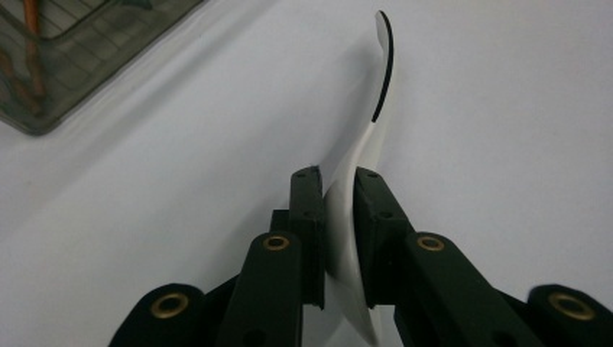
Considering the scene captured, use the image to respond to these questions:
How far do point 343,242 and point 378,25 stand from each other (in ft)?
0.413

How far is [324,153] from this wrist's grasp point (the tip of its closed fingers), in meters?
0.032

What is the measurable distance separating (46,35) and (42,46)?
0.058m

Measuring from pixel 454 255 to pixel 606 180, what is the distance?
11.9cm

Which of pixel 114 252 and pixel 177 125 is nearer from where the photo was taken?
pixel 114 252

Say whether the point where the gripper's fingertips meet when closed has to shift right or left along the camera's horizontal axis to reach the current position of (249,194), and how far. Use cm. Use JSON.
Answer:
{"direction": "left", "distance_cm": 3.4}

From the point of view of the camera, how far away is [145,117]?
0.496ft

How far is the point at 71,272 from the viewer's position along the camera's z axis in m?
0.125

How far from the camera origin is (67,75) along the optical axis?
0.140 m

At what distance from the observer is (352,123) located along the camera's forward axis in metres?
0.147

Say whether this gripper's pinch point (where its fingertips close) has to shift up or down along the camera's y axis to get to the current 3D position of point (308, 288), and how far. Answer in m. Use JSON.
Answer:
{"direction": "down", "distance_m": 0.021}

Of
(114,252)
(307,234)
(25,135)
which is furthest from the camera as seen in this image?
(25,135)

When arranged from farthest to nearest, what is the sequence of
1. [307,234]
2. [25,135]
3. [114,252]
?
1. [25,135]
2. [114,252]
3. [307,234]

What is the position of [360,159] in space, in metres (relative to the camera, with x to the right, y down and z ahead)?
(0.020, -0.005, 0.115)

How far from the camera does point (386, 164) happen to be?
0.451 feet

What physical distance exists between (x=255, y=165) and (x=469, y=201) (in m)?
0.093

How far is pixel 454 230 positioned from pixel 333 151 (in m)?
0.060

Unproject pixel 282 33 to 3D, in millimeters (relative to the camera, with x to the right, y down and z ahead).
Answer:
(-13, -75, 168)

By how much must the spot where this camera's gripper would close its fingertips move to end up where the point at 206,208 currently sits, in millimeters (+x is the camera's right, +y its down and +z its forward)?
(-52, 8, 20)

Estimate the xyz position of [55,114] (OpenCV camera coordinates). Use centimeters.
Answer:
(-11.8, -2.8, 14.6)

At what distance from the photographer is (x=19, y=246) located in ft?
0.424

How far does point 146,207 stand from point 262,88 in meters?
0.076

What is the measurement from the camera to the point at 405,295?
0.071 meters

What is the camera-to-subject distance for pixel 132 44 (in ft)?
0.517

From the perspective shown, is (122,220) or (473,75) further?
(473,75)

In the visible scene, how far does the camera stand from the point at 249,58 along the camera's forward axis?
0.163 m
